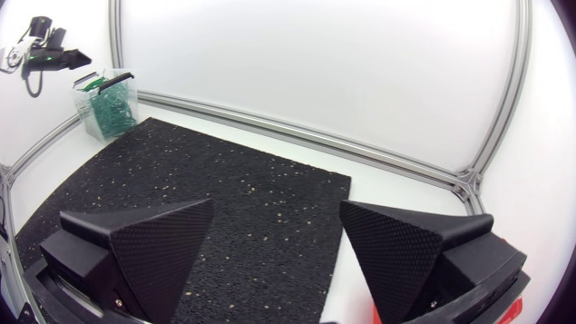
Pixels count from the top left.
hey which is further back, the surface at (423, 24) or the surface at (220, 58)

surface at (220, 58)

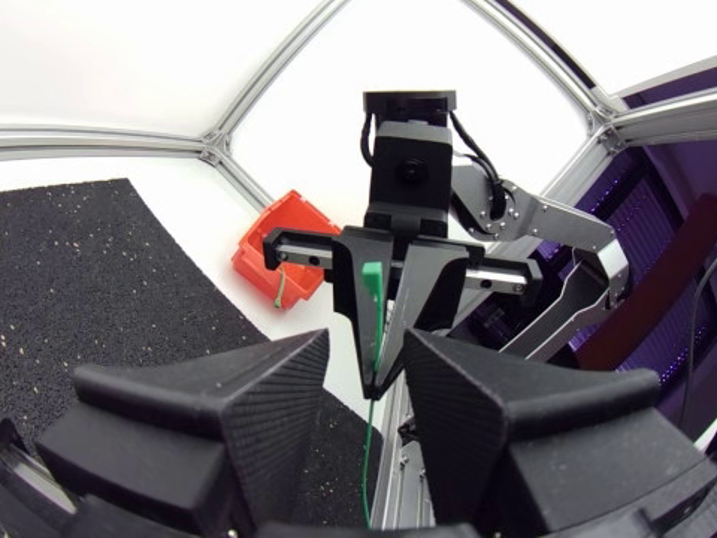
hey which is further back, the surface at (211, 114) or the surface at (118, 154)

surface at (211, 114)

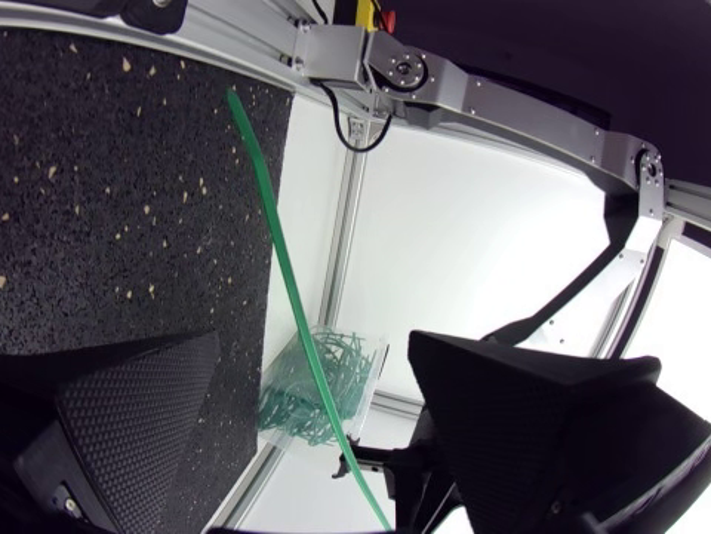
hey which is further back, the surface at (431, 381) or the surface at (172, 318)

surface at (172, 318)

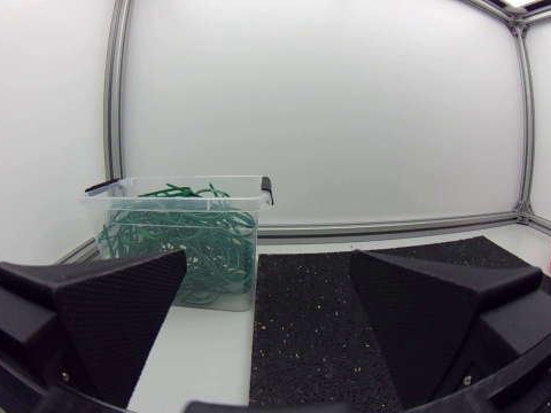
hey which is further back, the surface at (374, 250) or the surface at (101, 355)

surface at (374, 250)

